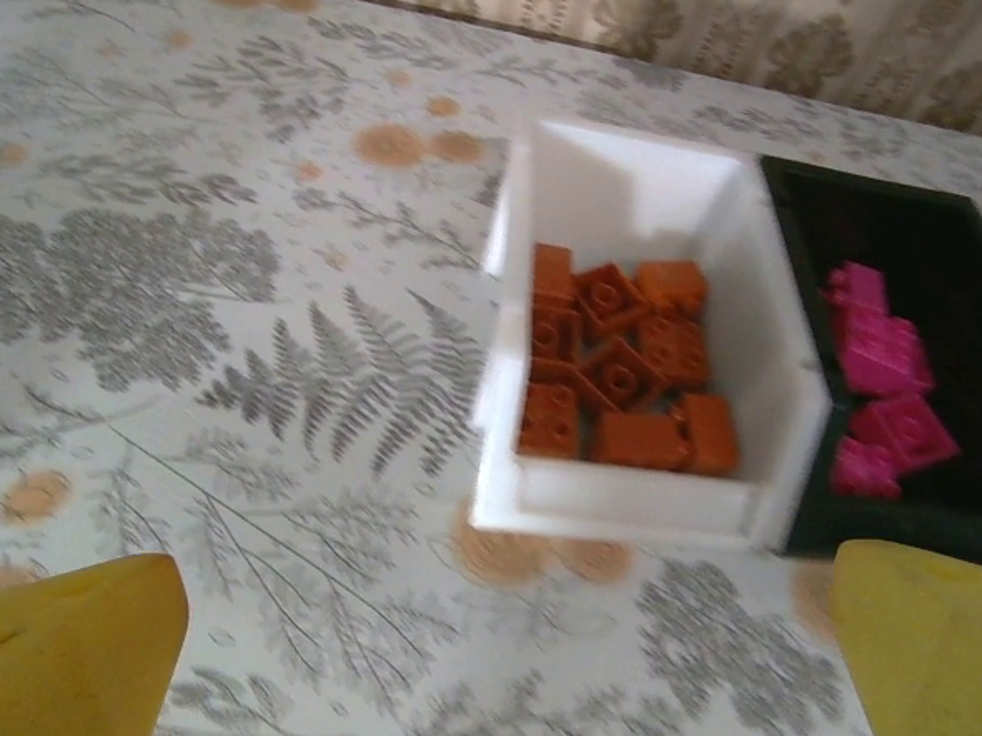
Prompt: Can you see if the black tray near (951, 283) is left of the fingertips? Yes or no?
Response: no

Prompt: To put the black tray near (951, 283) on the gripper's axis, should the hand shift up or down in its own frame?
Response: down

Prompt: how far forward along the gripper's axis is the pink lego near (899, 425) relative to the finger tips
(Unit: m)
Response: 0.189 metres

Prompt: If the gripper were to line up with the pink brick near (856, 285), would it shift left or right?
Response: right

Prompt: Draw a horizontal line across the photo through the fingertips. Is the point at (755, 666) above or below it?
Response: below

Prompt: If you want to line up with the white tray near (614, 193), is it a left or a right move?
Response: right

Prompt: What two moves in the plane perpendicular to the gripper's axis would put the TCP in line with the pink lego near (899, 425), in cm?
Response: 19.0 centimetres right and 9.6 centimetres down

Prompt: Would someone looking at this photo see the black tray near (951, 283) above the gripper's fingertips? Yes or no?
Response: yes

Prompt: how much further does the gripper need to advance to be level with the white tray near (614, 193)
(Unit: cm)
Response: 25.5 centimetres

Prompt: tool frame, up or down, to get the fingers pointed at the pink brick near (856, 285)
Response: down

